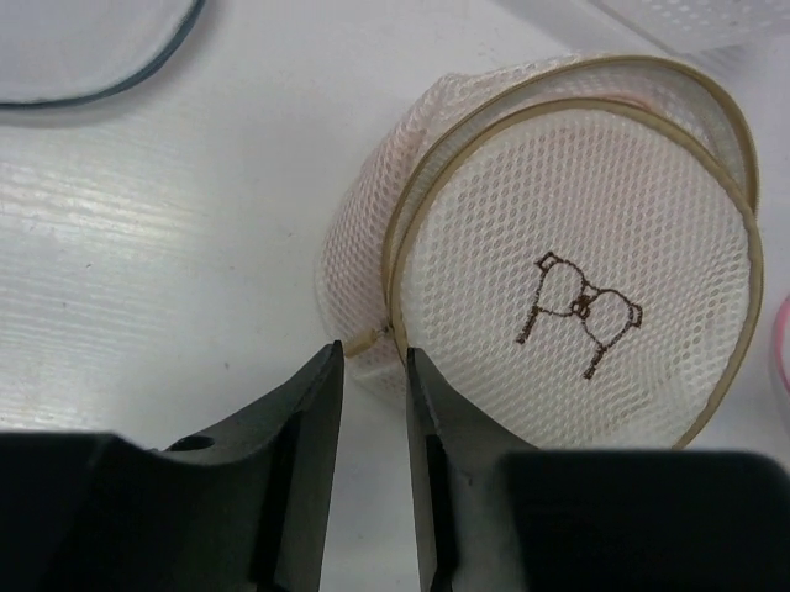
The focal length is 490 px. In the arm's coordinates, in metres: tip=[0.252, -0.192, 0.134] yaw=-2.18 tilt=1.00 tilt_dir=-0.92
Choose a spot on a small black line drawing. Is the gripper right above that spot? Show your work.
Small black line drawing: pixel (552, 265)
Spot straight below the gripper: (284, 341)
Gap right in the image ≈ 0.084 m
Gap up in the image ≈ 0.035 m
Image right, in the arm's axes = (cos(yaw), sin(yaw)) = (cos(-2.18), sin(-2.18)) = (-0.572, -0.820)
Image up, in the arm's axes = (-sin(yaw), cos(yaw)) = (0.820, -0.572)
Move = gap right × image right + gap up × image up = 0.084 × (-0.572, -0.820) + 0.035 × (0.820, -0.572) = (-0.019, -0.089) m
Target = tip + move = (0.252, -0.192) + (-0.019, -0.089) = (0.233, -0.281) m
Length of the move = √((-0.019)² + (-0.089)²) = 0.091 m
Lined up (within 0.02 m)? 0.091 ≥ 0.02, so no
